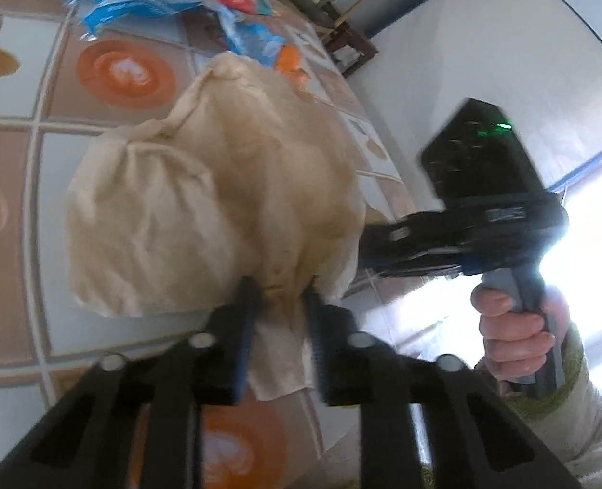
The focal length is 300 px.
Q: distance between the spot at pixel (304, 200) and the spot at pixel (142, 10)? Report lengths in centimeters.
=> approx. 17.7 centimeters
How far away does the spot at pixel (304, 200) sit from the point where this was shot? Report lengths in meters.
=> approx. 0.118 meters
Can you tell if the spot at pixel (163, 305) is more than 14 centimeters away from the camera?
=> no
